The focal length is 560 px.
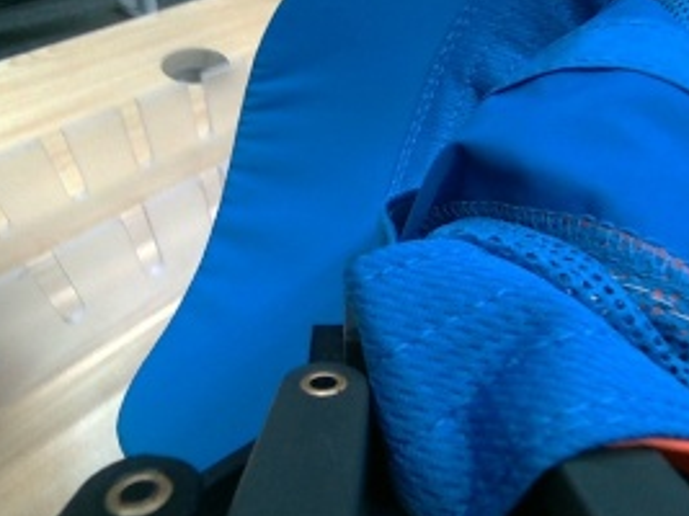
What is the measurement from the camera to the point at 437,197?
10.4 centimetres

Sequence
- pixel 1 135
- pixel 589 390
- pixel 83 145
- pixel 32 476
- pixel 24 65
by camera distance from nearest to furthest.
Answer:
pixel 589 390
pixel 32 476
pixel 83 145
pixel 1 135
pixel 24 65

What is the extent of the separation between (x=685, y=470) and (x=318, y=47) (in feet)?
0.476

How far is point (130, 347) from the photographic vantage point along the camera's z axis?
0.850 ft

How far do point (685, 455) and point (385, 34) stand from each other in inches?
5.35

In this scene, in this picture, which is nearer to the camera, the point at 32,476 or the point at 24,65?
the point at 32,476

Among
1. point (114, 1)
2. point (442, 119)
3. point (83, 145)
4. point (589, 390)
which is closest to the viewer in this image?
point (589, 390)

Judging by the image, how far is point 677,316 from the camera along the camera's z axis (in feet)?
0.250

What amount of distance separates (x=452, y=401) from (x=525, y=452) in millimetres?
11

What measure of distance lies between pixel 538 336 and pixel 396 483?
2.6 centimetres

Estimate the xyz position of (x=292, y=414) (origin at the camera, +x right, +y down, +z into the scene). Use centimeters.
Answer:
(-0.6, 1.9, 6.7)

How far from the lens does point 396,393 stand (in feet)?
0.236

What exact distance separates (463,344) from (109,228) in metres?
0.184

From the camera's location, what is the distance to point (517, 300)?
0.241 ft

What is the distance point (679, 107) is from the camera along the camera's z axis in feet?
0.328

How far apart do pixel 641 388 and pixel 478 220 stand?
3.6 centimetres

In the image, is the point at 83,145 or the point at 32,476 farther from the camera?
the point at 83,145

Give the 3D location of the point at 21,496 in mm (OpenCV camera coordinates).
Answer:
(-123, 91, 212)

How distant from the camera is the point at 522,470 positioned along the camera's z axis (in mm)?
61

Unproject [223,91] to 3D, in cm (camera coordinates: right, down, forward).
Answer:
(-6.6, -9.1, 30.8)

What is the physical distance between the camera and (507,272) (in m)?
0.077

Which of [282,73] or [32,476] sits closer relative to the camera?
[282,73]

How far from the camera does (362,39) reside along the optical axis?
0.164 m
